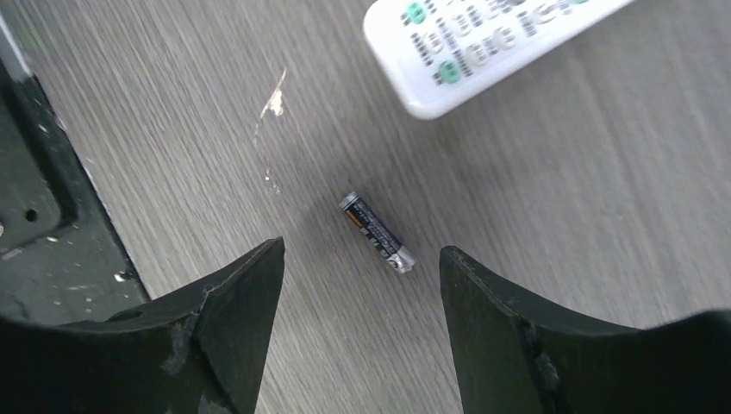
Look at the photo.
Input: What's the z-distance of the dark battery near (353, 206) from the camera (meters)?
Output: around 0.164 m
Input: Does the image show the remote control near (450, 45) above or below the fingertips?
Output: above
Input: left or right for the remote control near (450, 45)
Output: right
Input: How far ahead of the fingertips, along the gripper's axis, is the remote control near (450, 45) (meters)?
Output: around 0.051 m
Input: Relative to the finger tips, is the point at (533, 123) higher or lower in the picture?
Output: higher
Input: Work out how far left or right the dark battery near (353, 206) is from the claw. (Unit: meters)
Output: left: 0.003 m
